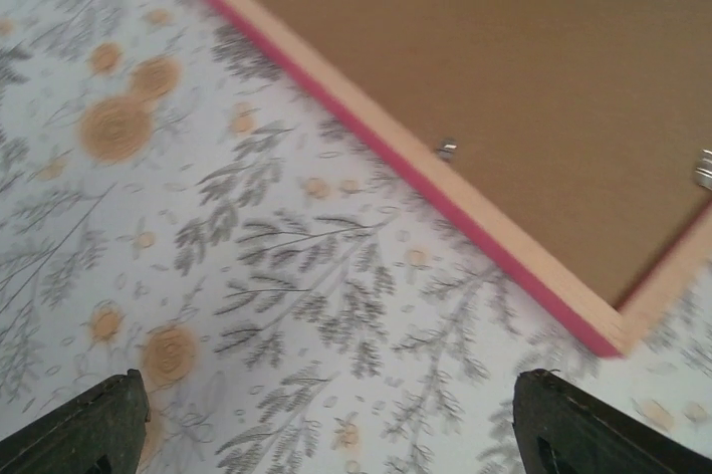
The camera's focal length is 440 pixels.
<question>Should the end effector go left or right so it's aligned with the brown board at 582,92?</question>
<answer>right</answer>
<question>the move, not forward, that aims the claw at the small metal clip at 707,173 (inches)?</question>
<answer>right by 8.1 inches, up by 0.2 inches</answer>
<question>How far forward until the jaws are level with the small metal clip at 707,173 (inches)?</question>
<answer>6.2 inches</answer>
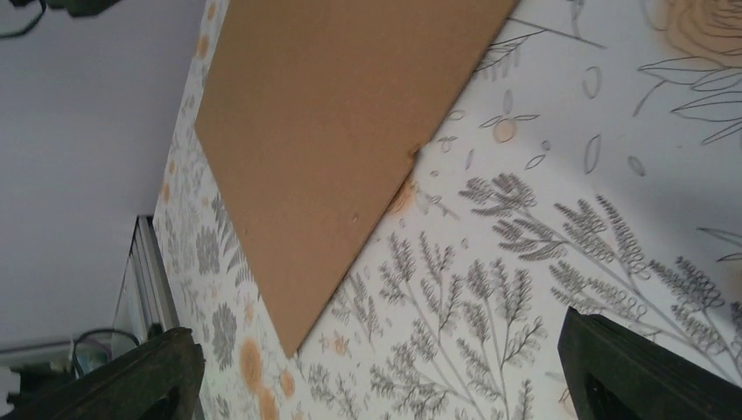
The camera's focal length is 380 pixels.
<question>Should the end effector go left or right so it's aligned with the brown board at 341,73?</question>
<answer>left</answer>
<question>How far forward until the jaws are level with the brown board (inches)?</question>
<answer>6.8 inches</answer>
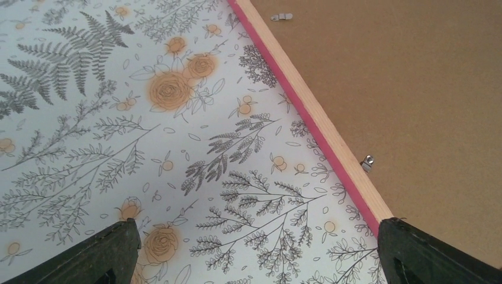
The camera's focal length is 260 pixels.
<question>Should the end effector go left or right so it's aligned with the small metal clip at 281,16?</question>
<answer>right</answer>
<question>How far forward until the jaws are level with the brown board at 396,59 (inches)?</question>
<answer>7.9 inches</answer>
